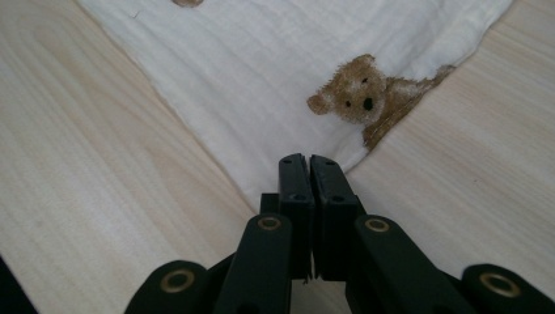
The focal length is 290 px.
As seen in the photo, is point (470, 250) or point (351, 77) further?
point (351, 77)

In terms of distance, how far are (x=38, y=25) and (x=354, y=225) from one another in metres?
0.20

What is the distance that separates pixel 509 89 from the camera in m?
0.13

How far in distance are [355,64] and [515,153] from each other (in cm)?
7.8

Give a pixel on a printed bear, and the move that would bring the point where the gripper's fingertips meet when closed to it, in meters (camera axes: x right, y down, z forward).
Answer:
(356, 96), offset (0.028, -0.034, 0.018)

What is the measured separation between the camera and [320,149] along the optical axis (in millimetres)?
122

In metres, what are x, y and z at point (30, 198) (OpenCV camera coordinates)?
(-0.106, 0.018, 0.121)

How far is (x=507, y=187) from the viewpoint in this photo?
0.370ft

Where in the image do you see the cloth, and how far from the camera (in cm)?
[262,85], 13.5 cm

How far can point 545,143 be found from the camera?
11.9cm

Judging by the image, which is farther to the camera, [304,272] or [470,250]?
[470,250]

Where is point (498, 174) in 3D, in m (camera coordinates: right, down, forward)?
(0.090, 0.007, 0.115)

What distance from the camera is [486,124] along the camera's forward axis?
0.404 feet

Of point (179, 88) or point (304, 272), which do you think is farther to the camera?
point (179, 88)

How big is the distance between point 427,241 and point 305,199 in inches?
2.47

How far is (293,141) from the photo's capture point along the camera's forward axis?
12.4 centimetres

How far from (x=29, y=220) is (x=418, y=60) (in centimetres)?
18.7

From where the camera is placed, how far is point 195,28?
15.0cm

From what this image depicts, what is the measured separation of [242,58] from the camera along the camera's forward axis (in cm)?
14.1
